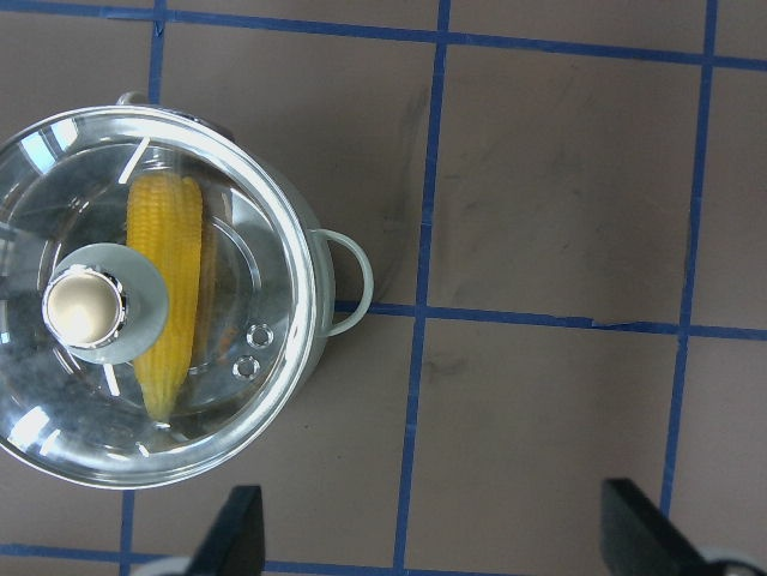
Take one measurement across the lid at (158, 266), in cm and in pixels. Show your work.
True size ~ 23.2 cm
Opposite edges: (158, 109), (158, 484)
Size in the image = 484 - 109 = 375 px
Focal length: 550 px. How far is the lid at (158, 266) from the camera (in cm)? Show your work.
Distance from the camera = focal length * true size / size in the image = 550 * 23.2 / 375 = 34.0 cm
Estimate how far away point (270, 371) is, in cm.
36.2
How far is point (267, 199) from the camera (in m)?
0.345
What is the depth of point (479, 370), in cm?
48.9
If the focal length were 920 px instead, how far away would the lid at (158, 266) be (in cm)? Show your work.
Distance from the camera = focal length * true size / size in the image = 920 * 23.2 / 375 = 56.9 cm
